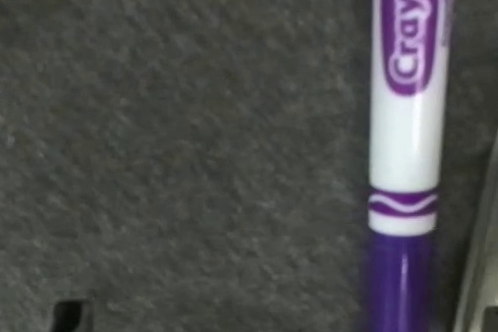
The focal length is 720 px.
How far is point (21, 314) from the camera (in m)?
0.186
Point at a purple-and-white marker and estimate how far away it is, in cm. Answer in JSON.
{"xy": [395, 218], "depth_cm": 16.1}
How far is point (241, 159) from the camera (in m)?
0.168
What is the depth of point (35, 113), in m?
0.165
